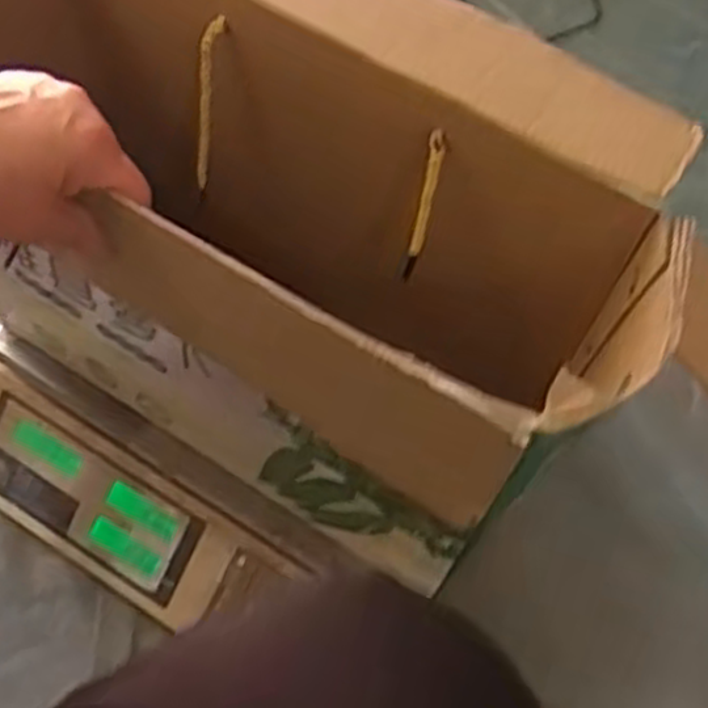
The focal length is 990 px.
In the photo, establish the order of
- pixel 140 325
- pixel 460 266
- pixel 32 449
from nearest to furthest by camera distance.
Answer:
pixel 140 325 < pixel 460 266 < pixel 32 449

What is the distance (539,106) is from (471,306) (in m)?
0.16

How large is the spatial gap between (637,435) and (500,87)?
0.41m

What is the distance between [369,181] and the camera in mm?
559

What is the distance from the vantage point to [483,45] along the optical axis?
1.676 feet

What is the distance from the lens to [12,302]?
2.111 feet

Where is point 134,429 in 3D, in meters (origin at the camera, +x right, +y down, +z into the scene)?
(-0.148, 0.051, 0.656)

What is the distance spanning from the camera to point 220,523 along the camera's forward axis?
2.148 feet

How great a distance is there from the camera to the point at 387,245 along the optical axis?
1.937 feet

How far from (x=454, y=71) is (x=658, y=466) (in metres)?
0.44

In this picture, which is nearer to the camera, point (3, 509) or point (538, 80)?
point (538, 80)

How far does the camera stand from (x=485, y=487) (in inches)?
16.71

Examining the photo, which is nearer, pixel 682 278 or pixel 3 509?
pixel 682 278

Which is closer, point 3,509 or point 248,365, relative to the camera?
point 248,365

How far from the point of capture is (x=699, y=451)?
2.660 ft

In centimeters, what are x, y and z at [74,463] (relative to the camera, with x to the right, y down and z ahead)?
(-19.9, 7.8, 68.9)

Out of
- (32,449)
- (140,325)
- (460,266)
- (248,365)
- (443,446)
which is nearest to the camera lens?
(443,446)

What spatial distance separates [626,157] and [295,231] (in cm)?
22.6

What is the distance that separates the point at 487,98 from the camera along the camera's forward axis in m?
0.47

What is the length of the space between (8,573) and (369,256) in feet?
1.19

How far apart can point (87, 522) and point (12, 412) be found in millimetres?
96

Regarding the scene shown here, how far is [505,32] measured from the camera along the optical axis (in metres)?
0.53

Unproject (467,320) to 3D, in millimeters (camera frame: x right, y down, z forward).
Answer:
(70, -21, 617)
